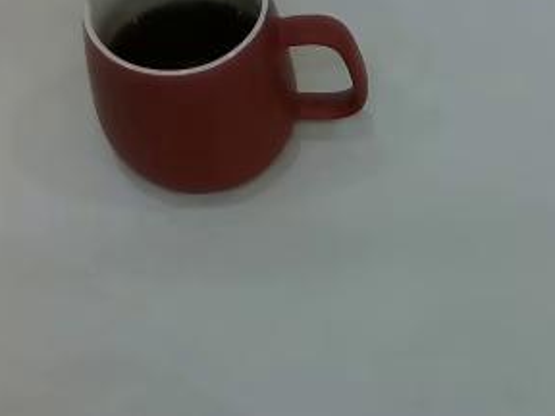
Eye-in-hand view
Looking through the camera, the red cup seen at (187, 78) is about 0.510 m away.
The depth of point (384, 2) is 0.640 m.
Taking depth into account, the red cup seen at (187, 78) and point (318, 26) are 0.081 m apart.
